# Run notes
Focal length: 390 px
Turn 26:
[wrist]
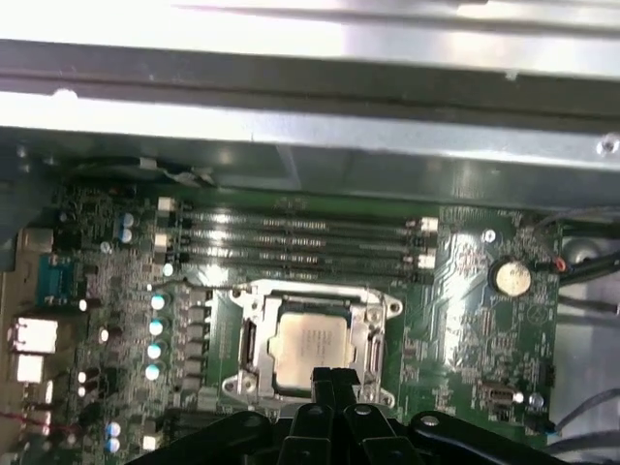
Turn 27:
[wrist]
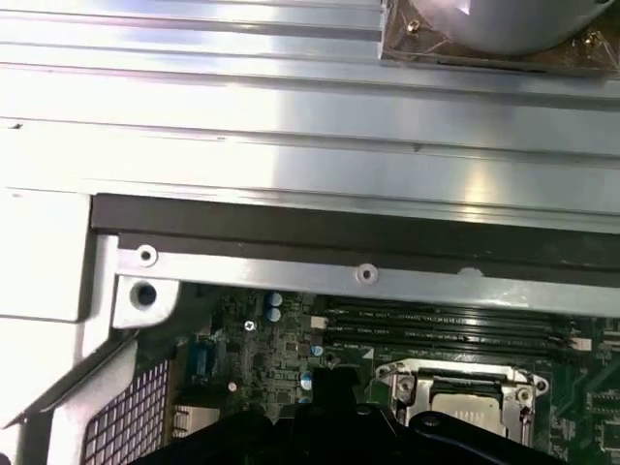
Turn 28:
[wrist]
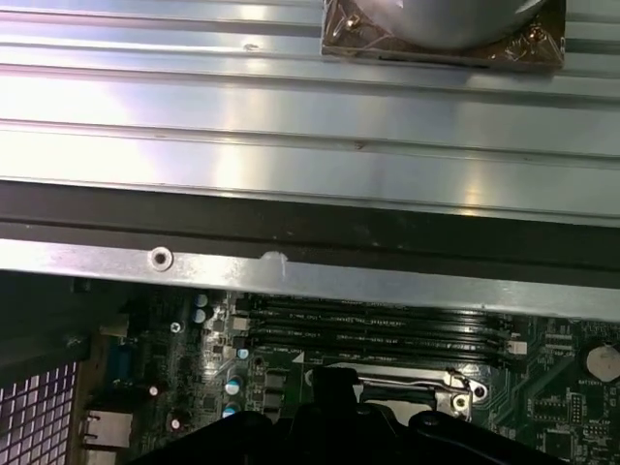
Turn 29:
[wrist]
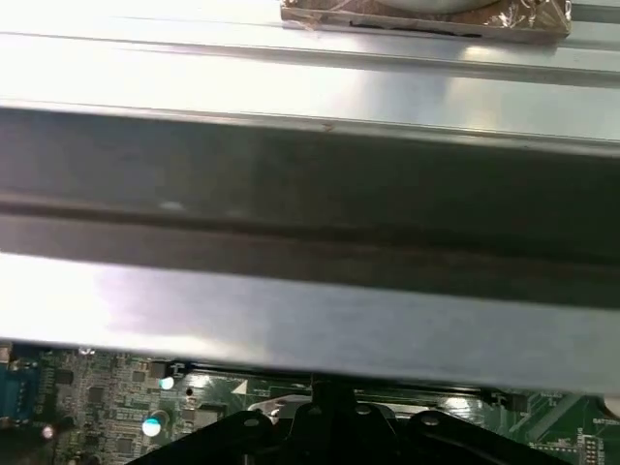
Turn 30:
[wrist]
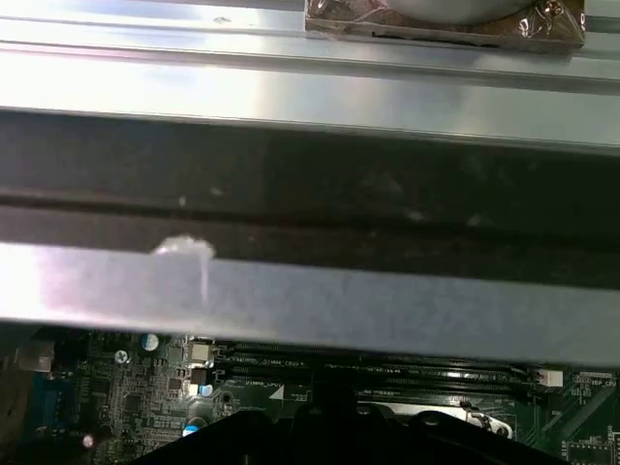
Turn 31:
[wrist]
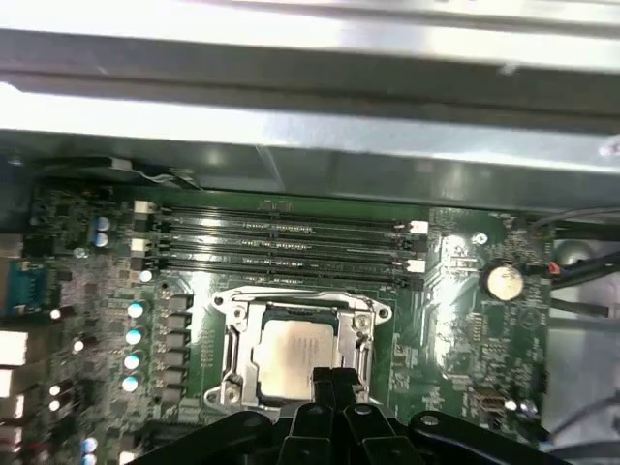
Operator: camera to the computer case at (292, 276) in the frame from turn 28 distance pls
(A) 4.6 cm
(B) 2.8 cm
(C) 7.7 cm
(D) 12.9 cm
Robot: C
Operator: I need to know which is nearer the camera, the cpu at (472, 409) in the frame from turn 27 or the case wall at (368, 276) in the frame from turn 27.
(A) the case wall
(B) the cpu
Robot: A
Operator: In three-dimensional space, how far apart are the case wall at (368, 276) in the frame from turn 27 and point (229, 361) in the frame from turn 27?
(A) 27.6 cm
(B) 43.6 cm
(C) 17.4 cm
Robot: C
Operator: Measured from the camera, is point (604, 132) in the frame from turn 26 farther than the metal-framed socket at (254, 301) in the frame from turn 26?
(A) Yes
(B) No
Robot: B
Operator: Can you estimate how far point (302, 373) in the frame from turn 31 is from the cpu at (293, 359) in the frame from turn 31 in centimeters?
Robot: 0.9 cm
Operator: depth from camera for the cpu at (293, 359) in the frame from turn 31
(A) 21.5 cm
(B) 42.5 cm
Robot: A
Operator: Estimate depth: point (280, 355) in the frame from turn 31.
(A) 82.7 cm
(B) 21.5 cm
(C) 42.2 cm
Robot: B
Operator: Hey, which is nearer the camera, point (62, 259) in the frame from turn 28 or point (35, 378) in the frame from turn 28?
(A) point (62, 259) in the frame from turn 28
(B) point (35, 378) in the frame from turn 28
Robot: A
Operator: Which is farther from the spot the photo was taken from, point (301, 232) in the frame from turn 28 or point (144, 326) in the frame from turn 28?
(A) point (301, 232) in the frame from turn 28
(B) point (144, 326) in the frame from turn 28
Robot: B
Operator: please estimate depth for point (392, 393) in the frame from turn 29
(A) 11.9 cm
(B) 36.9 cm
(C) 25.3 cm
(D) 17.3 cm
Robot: D
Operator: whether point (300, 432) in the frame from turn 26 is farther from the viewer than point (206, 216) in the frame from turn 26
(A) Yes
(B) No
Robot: B
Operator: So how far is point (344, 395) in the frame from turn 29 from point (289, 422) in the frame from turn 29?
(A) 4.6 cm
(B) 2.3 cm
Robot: B
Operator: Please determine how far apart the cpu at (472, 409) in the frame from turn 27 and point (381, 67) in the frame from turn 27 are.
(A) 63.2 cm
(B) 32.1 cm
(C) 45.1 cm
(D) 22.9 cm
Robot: D
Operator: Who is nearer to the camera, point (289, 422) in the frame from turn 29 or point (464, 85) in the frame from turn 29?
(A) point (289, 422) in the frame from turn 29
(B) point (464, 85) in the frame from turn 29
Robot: A
